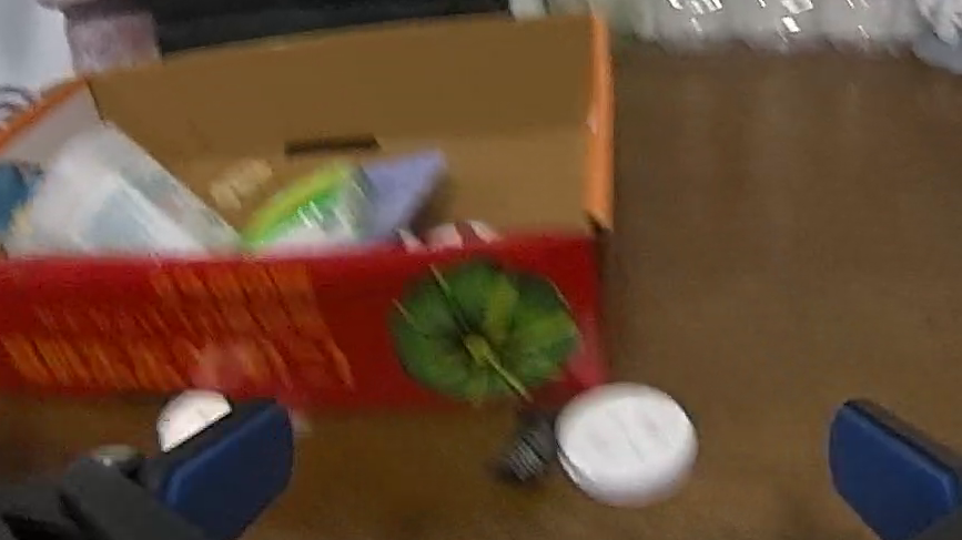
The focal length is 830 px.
What gripper opening do I need for the white round disc at (625, 438) (centimetres)? Answer in JSON. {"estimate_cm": 4.2}
between the red cardboard box at (514, 98) and the white round disc at (625, 438) which is further from camera
Answer in JSON. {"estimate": "red cardboard box"}
Roughly how far is the white round disc at (625, 438) from the red cardboard box at (514, 98) in the actual scene (centimetres)? Answer in JSON. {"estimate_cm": 25.3}
